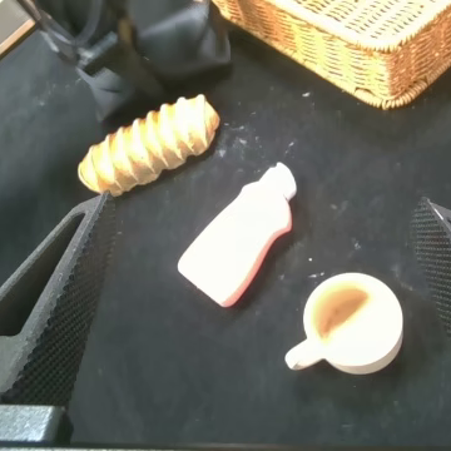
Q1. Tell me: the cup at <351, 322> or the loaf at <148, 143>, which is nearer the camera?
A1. The cup is closest.

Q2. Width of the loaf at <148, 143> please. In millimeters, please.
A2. Maybe 55 mm.

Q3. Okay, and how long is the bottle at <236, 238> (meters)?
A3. I'd put the bottle at <236, 238> at 0.111 m.

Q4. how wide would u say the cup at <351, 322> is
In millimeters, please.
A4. Maybe 57 mm.

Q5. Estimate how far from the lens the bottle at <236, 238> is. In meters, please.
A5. The bottle at <236, 238> sits about 0.303 m away.

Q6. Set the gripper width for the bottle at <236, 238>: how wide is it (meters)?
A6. Somewhere near 0.048 m.

